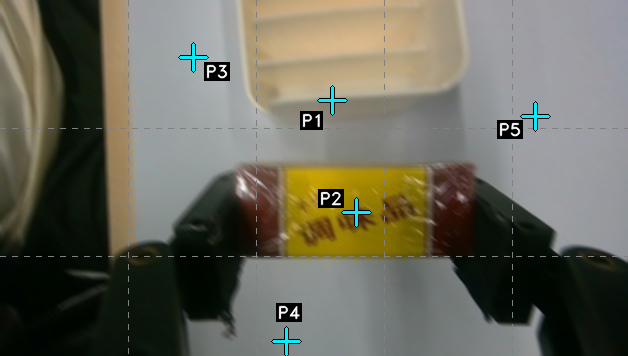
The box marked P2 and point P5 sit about 29 cm from each other.
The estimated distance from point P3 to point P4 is 27 cm.
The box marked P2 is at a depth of 8 cm.
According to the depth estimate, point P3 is 29 cm from the camera.
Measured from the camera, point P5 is 29 cm away.
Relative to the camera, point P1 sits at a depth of 20 cm.
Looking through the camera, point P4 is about 28 cm away.
